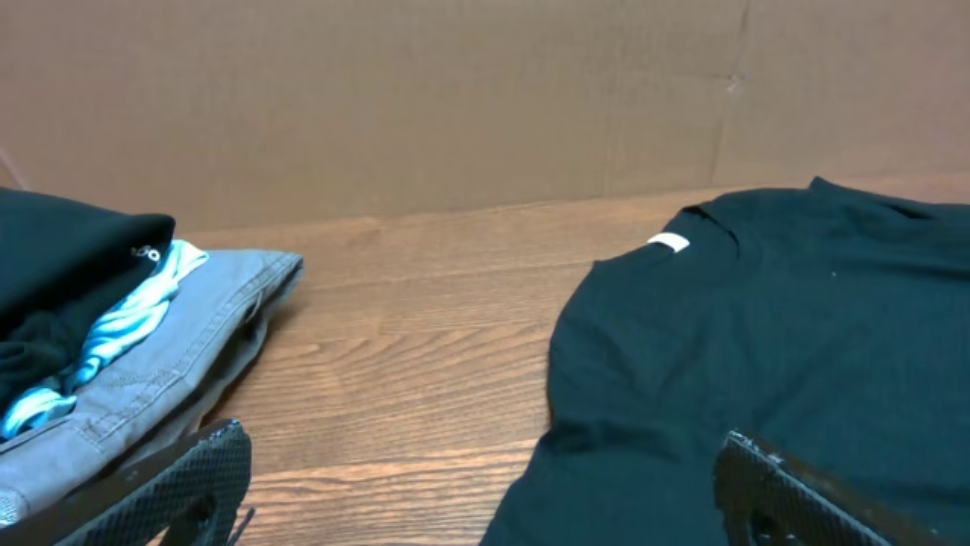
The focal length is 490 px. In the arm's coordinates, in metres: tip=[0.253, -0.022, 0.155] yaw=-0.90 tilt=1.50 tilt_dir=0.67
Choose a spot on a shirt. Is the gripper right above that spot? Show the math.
Shirt: at (788, 349)
Spot straight below the gripper: below the picture
Offset right in the picture ≈ 0.219 m
Offset up in the picture ≈ 0.223 m
Picture right, in the arm's axes = (cos(yaw), sin(yaw)) = (cos(-0.90), sin(-0.90)) = (0.622, -0.783)
Picture up, in the arm's axes = (-sin(yaw), cos(yaw)) = (0.783, 0.622)
Move = offset right * picture right + offset up * picture up = 0.219 * (0.622, -0.783) + 0.223 * (0.783, 0.622) = (0.311, -0.033) m
Goal = tip + move = (0.253, -0.022) + (0.311, -0.033) = (0.564, -0.055) m
Distance to move = sqrt(0.311^2 + (-0.033)^2) = 0.313 m
Lined up (within 0.02 m)? 0.313 >= 0.02, so no
